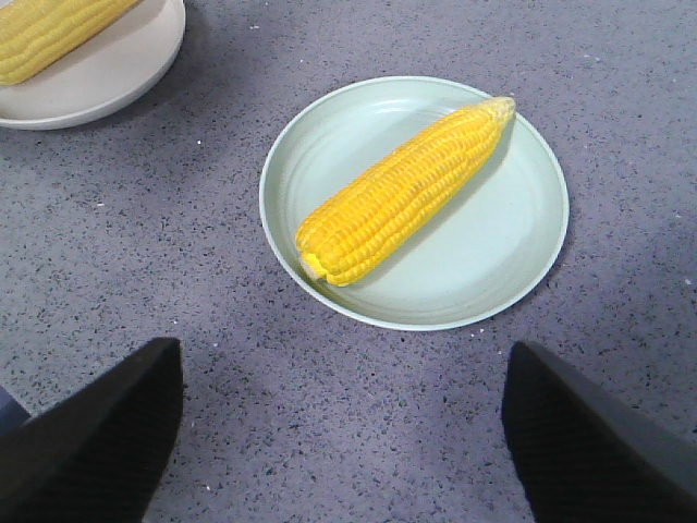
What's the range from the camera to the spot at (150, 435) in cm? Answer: around 9.1 cm
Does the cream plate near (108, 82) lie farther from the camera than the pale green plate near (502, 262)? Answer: yep
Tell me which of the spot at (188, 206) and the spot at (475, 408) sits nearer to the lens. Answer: the spot at (475, 408)
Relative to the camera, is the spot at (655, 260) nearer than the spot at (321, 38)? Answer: yep
